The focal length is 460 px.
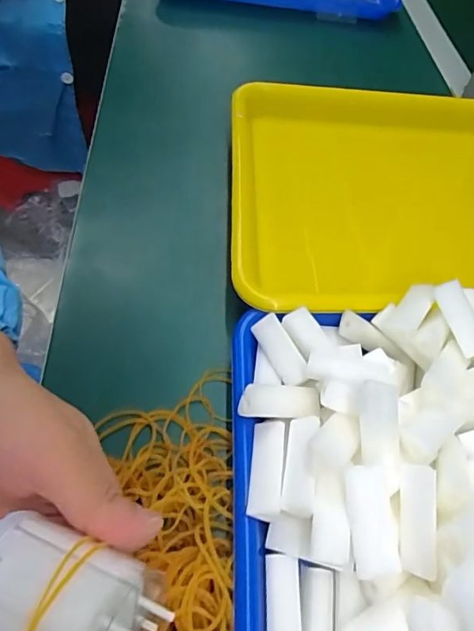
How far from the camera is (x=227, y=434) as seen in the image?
29.7 cm

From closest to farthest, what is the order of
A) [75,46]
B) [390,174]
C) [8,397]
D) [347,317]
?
[8,397] < [347,317] < [390,174] < [75,46]

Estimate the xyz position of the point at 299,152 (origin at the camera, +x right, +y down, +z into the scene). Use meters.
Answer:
(0.070, -0.183, 0.482)

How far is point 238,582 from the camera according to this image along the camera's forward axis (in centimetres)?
24.6

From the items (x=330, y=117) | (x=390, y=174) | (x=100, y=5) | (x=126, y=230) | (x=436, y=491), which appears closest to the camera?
(x=436, y=491)

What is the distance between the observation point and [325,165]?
0.495m

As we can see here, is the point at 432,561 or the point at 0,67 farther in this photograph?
the point at 0,67

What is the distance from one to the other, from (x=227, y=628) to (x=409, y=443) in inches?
4.71

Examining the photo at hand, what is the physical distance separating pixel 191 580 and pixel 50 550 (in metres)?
0.082

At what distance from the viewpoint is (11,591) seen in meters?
0.174

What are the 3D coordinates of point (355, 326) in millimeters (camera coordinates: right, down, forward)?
(77, 4, 294)

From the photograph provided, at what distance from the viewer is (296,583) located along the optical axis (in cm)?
24.9

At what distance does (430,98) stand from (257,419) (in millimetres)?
370

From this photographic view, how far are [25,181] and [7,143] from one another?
0.552ft

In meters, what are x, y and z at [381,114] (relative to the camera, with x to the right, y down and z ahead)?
(0.149, -0.208, 0.433)

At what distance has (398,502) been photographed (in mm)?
244

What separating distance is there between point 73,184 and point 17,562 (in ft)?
3.765

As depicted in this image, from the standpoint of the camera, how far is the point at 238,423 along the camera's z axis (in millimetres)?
268

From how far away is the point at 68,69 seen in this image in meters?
0.840

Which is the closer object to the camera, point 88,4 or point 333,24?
point 333,24

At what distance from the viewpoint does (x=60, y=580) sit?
0.566 ft

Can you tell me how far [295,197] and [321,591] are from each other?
405 millimetres
